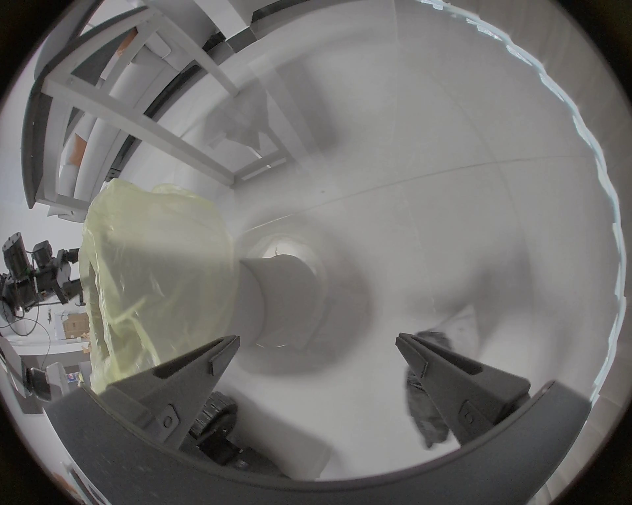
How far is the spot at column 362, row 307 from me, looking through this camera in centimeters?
24.3 cm.
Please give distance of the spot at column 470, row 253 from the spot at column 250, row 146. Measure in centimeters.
47.6 cm.
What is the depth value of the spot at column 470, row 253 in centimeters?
19.8 cm.
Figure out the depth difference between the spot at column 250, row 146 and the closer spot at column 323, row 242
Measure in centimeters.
7.3 cm.
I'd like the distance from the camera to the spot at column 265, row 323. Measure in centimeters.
29.0 cm.
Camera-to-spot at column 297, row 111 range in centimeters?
31.2 cm.
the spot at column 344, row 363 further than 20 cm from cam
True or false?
True.
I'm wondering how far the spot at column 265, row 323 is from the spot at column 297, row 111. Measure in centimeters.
44.5 cm.
